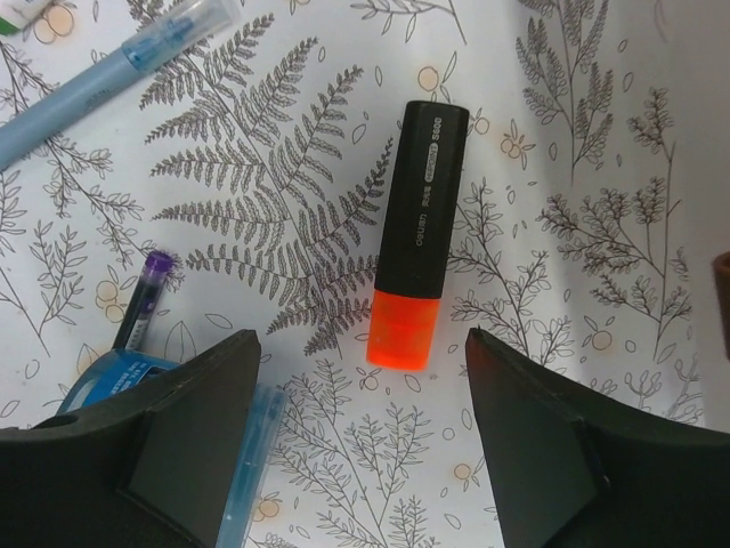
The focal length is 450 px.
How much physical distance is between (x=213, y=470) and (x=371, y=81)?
143 mm

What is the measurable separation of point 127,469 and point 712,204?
22.2cm

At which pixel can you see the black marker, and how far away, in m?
(420,194), 0.168 m

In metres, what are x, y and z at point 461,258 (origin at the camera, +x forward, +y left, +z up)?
(0.189, -0.040, 0.009)

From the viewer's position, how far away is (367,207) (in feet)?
0.60

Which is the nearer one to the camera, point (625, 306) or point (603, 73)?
point (603, 73)

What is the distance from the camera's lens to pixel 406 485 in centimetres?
21.8

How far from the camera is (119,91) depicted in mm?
171

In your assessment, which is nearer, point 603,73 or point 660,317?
point 603,73

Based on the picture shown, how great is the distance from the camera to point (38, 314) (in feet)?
0.64

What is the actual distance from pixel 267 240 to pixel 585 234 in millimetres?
133

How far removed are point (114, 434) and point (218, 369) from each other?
4.3cm

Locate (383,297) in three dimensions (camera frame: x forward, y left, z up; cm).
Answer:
(17.8, -0.7, -0.7)

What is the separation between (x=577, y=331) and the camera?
0.20m

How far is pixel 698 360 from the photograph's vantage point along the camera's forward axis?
201mm

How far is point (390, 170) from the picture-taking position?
0.18 metres

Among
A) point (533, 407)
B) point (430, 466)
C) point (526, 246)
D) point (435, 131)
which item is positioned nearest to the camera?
point (533, 407)

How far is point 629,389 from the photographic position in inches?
8.07
